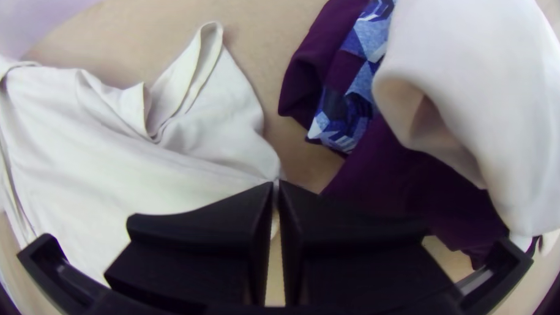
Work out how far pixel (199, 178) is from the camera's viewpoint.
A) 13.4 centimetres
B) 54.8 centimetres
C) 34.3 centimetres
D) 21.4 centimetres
A
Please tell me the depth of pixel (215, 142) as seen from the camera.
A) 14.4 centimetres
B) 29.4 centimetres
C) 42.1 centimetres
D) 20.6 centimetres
A
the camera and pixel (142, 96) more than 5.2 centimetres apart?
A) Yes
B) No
A
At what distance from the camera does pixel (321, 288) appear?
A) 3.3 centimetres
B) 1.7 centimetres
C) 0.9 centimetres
A
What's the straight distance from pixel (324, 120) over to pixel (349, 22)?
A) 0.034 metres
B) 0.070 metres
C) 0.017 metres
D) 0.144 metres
B
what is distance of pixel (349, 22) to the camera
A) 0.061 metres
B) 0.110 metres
B
